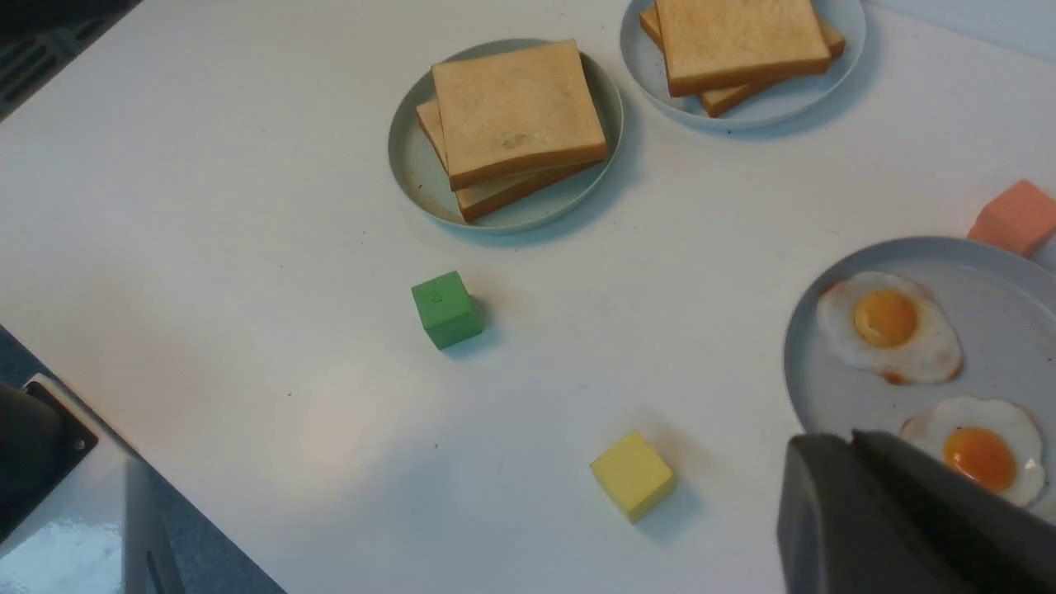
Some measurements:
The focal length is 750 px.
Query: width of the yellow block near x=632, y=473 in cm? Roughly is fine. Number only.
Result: 4
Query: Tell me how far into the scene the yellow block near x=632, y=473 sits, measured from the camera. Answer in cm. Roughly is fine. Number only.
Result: 43
